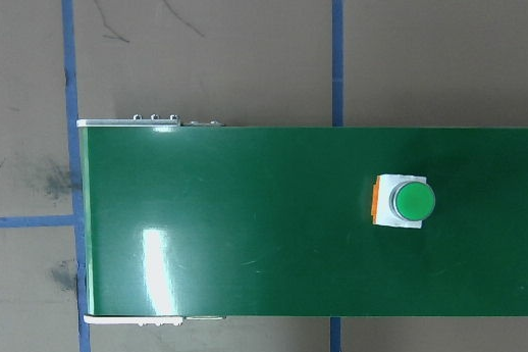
The physical width of the button at (410,199) comes out to 2.9 centimeters.
The camera is separated from the button at (410,199) by 33.4 centimeters.
